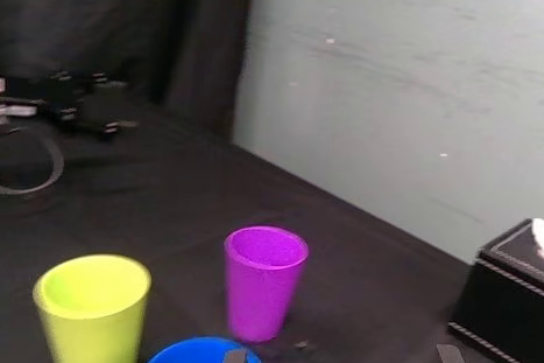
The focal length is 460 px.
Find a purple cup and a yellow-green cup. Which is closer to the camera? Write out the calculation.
Purple cup: at (254, 297), depth ≈ 35.0 cm
Yellow-green cup: at (91, 297), depth ≈ 31.5 cm
Compare the depths: 31.5 < 35.0
Closer to the camera: yellow-green cup
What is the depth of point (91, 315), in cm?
26.1
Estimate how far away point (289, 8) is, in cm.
101.0
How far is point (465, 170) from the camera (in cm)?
81.4
